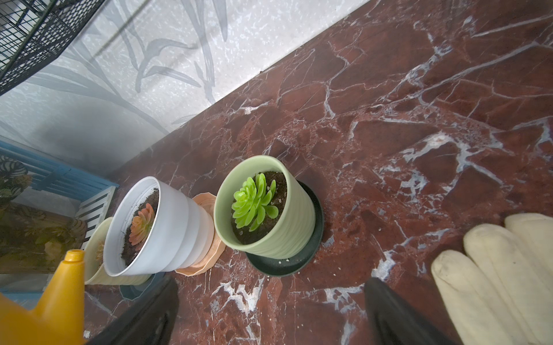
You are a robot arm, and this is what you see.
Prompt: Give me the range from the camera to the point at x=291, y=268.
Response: 24.7 cm

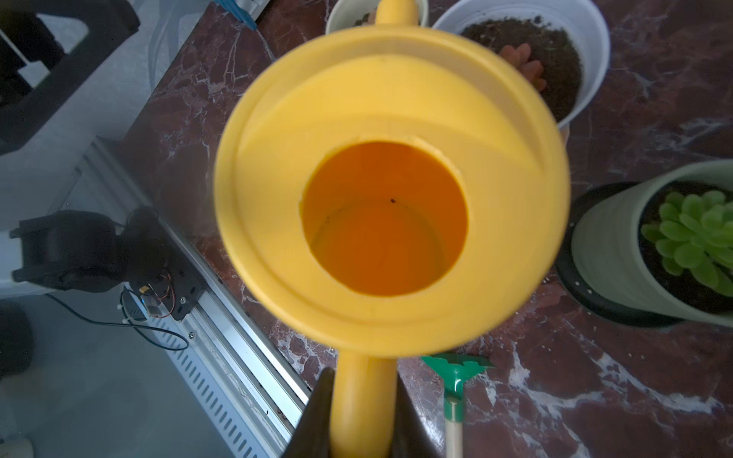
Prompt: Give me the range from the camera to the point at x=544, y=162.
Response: 6.4 cm

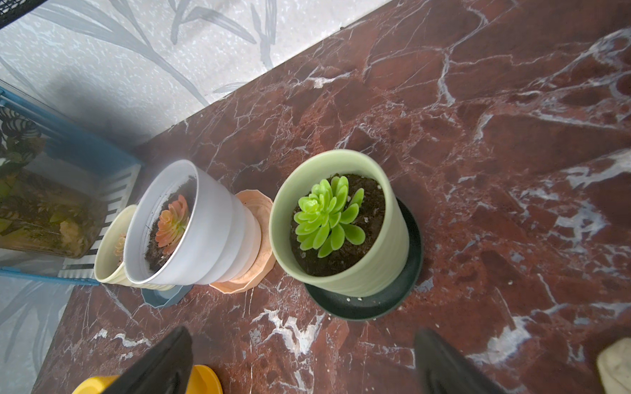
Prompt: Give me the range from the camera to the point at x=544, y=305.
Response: 18.2 cm

